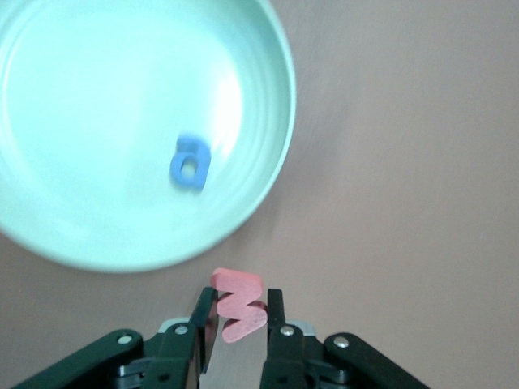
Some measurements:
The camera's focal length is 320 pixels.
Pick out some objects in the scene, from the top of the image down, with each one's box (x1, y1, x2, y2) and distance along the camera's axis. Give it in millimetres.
- turquoise plate: [0, 0, 296, 272], 195 mm
- blue foam letter a: [170, 135, 211, 190], 199 mm

